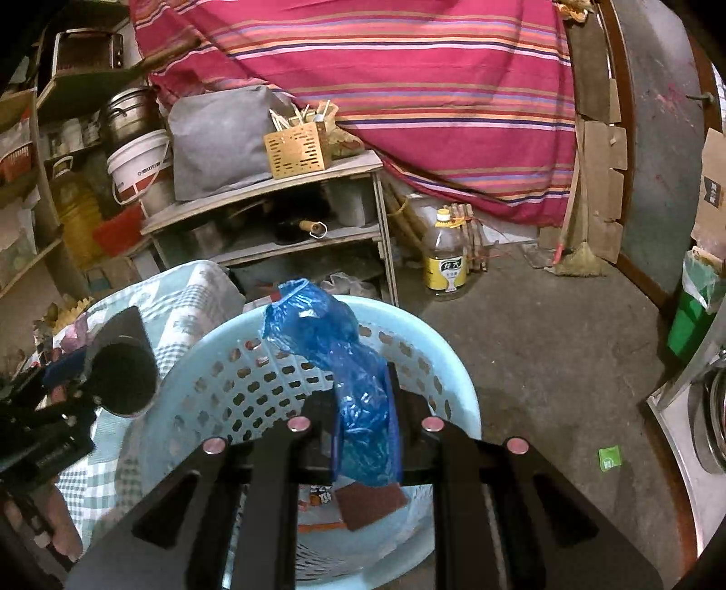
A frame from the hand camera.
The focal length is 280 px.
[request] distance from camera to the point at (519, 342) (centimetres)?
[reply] 81.0 cm or so.
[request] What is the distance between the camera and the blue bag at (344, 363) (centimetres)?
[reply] It's roughly 10.5 cm from the lens.
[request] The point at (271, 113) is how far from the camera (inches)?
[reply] I'd estimate 24.6 in.
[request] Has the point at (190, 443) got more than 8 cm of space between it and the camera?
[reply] Yep.
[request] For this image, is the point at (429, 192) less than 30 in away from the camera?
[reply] Nope.
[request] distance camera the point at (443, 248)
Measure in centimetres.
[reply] Depth: 95.3 cm.
